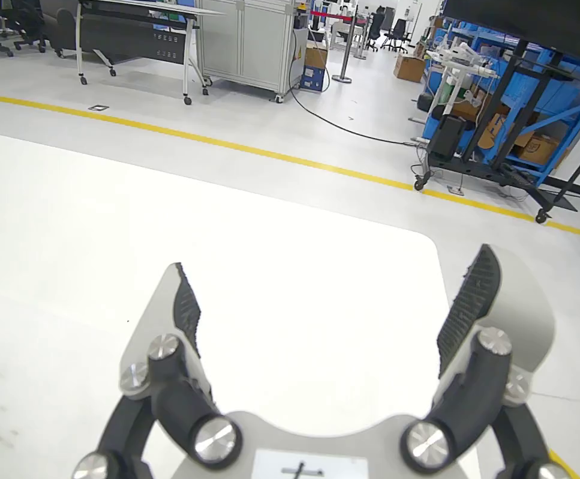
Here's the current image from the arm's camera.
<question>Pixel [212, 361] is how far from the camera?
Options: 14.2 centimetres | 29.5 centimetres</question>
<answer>29.5 centimetres</answer>
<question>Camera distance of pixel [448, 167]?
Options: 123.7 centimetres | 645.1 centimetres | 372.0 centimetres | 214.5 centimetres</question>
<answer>214.5 centimetres</answer>
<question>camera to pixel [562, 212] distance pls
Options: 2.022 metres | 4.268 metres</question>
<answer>2.022 metres</answer>
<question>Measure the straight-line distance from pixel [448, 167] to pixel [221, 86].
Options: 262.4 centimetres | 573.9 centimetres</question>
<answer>262.4 centimetres</answer>
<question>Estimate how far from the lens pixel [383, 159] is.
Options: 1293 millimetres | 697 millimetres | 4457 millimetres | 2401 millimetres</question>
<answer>2401 millimetres</answer>
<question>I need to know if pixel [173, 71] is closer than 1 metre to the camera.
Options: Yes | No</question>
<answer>No</answer>
